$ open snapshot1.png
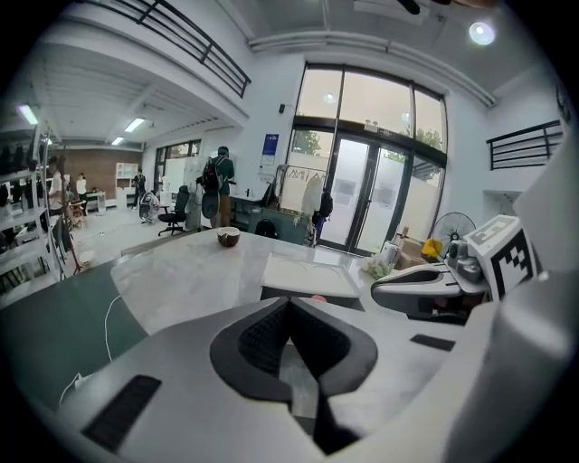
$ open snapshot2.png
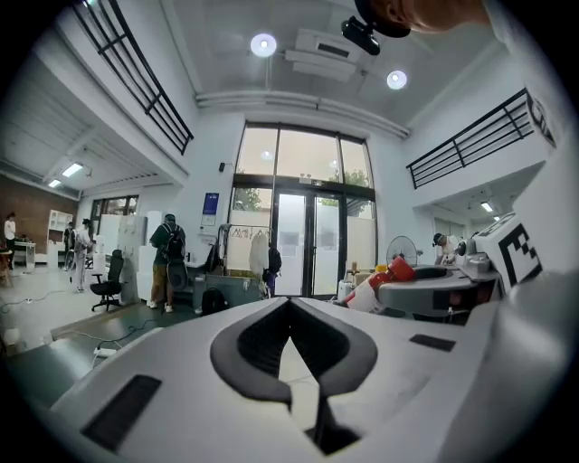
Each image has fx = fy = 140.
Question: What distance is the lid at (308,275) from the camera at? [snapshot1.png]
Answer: 34 centimetres

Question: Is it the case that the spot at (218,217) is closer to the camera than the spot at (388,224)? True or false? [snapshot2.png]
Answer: true

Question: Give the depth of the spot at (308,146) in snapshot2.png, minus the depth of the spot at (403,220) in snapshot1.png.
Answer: 81 centimetres

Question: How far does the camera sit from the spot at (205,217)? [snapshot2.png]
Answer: 244 centimetres

